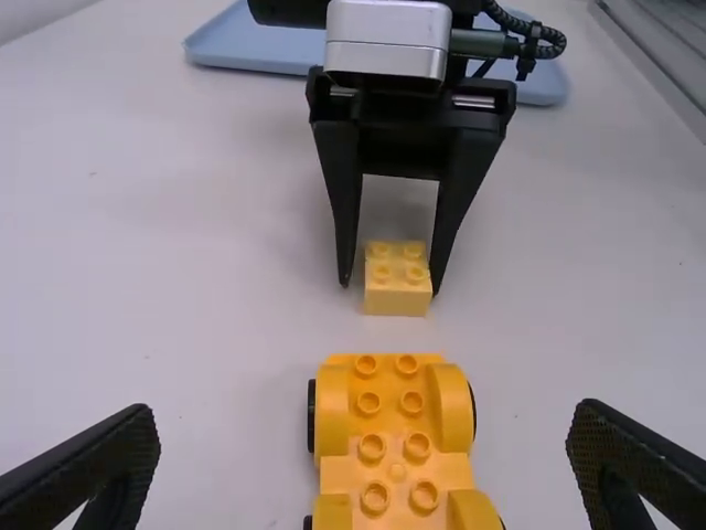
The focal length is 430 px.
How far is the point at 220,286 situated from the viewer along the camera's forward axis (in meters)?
0.221

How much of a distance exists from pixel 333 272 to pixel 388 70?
116 mm

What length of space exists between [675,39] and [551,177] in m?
0.319

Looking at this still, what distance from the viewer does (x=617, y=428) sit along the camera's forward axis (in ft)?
0.256

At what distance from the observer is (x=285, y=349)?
19.8 centimetres

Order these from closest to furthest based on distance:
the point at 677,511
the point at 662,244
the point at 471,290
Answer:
the point at 677,511 < the point at 471,290 < the point at 662,244

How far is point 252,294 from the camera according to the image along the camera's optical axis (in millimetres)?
219

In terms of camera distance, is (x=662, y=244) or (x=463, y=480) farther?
(x=662, y=244)

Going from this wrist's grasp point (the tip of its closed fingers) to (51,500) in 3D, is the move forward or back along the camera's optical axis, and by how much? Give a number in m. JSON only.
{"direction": "back", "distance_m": 0.031}

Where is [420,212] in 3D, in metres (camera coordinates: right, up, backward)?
(0.037, 0.036, -0.278)

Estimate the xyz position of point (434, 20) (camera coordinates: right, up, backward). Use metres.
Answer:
(0.023, 0.081, -0.139)

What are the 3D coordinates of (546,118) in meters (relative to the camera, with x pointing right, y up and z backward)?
(0.166, 0.136, -0.386)

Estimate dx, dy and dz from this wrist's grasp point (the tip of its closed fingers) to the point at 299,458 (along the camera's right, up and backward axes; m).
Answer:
(-0.025, -0.038, -0.069)

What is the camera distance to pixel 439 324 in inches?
8.45

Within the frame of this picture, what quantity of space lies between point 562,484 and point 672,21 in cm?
59.1

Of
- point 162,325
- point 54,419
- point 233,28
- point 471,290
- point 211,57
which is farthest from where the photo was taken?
point 233,28

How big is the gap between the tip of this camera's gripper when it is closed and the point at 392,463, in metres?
0.059

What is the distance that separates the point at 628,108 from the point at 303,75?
0.317 metres

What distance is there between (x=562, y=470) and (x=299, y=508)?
0.102 meters

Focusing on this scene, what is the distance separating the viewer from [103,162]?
29.3 centimetres

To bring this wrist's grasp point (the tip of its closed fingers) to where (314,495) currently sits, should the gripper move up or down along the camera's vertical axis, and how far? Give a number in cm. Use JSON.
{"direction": "down", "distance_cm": 4.7}

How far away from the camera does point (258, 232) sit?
25.3 cm

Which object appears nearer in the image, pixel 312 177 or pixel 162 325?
pixel 162 325

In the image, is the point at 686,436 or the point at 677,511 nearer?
the point at 677,511

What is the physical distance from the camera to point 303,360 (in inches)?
7.65

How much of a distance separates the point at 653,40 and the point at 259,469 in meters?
0.610

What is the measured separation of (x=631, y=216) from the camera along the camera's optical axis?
291 mm
